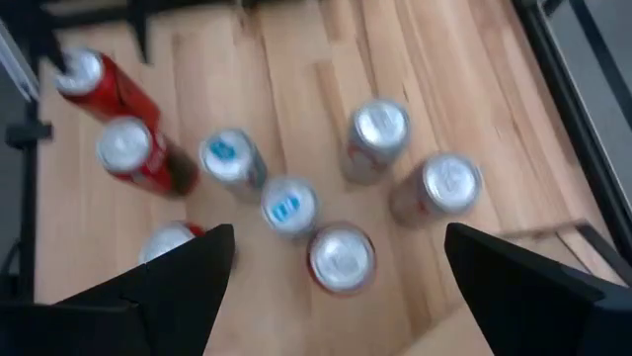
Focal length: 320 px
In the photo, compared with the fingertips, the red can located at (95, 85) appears higher.
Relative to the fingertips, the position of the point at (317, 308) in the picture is lower.
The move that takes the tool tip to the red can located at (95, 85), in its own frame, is 0.238 metres left, 0.031 metres up and 0.248 metres forward.
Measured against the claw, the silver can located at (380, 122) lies right.
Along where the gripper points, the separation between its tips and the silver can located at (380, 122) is 0.217 metres.
